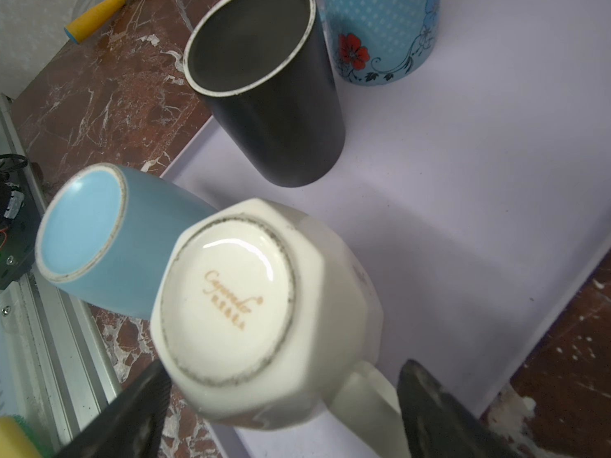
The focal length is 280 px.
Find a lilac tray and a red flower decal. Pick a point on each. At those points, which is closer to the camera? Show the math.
Lilac tray: at (508, 155), depth ≈ 17.1 cm
Red flower decal: at (354, 56), depth ≈ 20.8 cm
Compare the depths: 17.1 < 20.8
Answer: lilac tray
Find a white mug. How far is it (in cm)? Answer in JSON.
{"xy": [267, 318], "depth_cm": 7.5}
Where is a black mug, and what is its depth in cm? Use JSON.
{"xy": [256, 58], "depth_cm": 14.3}
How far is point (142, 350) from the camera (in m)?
0.222
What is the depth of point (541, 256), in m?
0.148
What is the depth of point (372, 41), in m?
0.192
